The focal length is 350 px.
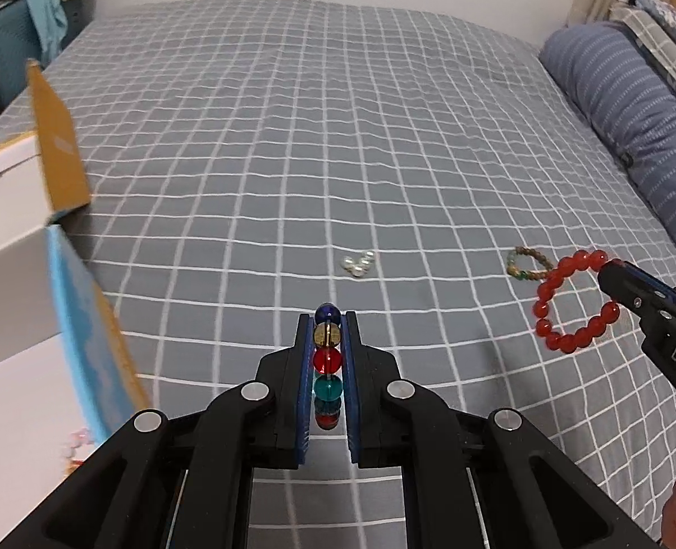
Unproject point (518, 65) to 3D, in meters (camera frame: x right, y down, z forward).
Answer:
(0.528, -0.583, 0.756)

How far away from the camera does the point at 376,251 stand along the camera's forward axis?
34.8 cm

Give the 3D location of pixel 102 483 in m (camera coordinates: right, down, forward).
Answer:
(-0.043, 0.041, 0.045)

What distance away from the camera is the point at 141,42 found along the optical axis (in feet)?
2.01

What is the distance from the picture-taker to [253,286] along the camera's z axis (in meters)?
0.30

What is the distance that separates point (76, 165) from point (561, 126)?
93.0 centimetres

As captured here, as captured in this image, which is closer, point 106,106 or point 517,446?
point 517,446

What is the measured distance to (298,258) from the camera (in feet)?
1.08

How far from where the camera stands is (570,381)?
0.28 metres

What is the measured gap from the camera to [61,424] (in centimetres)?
19.5

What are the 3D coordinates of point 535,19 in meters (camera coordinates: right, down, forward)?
(0.702, -0.852, 0.799)

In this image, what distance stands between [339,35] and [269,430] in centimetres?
87.9

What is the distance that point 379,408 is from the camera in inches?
2.94

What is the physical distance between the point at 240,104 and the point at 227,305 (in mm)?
376

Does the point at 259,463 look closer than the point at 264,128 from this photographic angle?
Yes

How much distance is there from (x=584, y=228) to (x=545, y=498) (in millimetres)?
517

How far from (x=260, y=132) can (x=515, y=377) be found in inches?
17.41

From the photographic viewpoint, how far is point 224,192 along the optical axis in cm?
37.3

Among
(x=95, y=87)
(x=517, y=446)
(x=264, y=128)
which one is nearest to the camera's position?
(x=517, y=446)

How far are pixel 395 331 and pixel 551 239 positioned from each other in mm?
274

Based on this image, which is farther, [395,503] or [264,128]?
[264,128]

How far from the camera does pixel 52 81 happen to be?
0.51 meters

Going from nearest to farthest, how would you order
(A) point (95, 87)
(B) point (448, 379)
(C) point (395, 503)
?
(C) point (395, 503), (B) point (448, 379), (A) point (95, 87)
